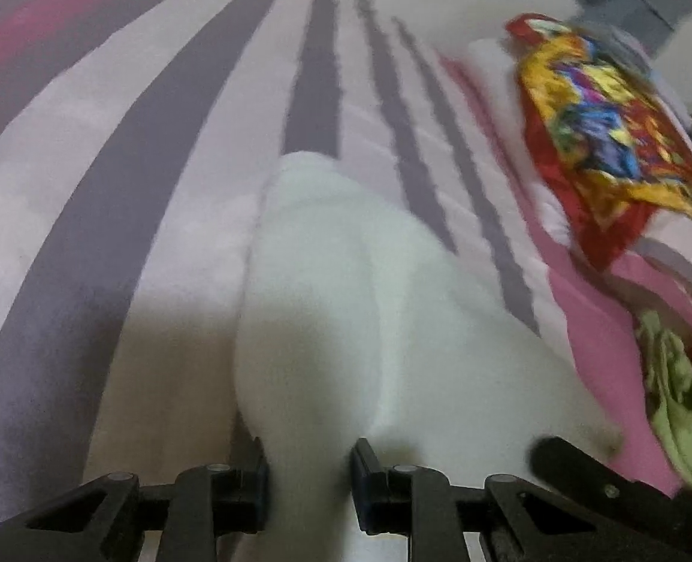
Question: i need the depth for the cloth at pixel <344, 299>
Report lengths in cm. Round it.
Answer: Around 19 centimetres

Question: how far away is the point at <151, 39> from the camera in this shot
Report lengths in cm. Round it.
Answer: Around 31 centimetres

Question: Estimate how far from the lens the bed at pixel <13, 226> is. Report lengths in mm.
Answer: Around 157 millimetres

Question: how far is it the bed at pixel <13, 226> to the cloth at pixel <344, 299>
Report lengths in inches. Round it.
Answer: Around 6 inches

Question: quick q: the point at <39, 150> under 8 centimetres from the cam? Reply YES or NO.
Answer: NO

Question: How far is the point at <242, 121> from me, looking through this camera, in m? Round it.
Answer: Around 0.30 metres

